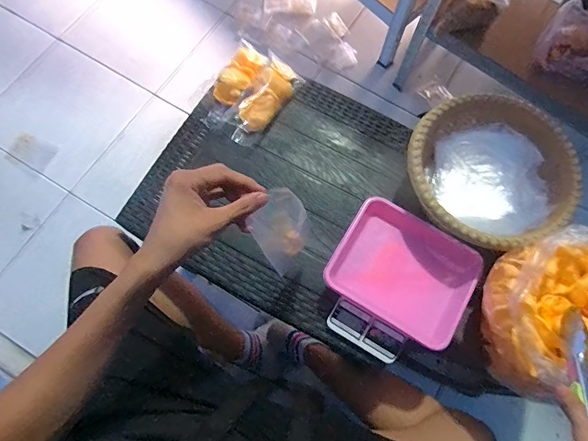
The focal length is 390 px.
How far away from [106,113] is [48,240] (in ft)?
1.518

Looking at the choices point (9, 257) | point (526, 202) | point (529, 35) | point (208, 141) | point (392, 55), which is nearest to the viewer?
point (526, 202)

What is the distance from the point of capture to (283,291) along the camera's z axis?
696mm

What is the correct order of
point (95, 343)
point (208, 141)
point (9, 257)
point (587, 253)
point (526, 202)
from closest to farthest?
point (95, 343), point (587, 253), point (526, 202), point (208, 141), point (9, 257)

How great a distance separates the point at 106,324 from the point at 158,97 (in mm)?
1104

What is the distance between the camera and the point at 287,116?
781mm

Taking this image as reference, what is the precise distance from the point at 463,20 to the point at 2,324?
1521 mm

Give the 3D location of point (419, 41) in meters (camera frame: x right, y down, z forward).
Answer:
(0.373, -0.528, 1.124)

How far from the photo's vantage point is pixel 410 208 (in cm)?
76.2

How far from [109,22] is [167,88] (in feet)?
1.211

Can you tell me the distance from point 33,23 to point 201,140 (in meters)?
1.244

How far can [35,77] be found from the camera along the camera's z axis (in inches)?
56.98

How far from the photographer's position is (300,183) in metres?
0.750

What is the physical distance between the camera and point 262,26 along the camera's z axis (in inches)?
55.05

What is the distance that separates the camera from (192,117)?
0.787 m

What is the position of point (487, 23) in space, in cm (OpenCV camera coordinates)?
(50.7, -51.8, 98.5)

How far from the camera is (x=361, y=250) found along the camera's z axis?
670mm

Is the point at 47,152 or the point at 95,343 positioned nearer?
the point at 95,343

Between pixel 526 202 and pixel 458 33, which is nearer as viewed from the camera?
pixel 526 202

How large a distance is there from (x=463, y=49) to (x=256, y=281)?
879 millimetres

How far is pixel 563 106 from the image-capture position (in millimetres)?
1030

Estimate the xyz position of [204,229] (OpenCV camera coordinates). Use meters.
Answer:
(-0.090, 0.009, 0.400)
